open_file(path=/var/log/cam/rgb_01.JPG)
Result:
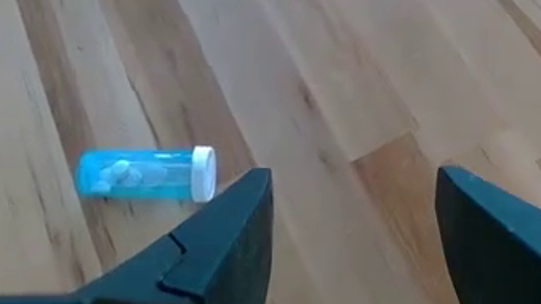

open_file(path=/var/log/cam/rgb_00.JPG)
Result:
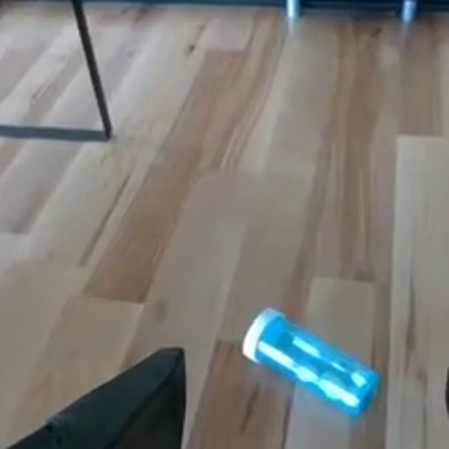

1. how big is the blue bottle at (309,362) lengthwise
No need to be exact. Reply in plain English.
Around 7 centimeters, longest side.
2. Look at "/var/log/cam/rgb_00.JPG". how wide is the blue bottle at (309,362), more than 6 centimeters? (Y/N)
N.
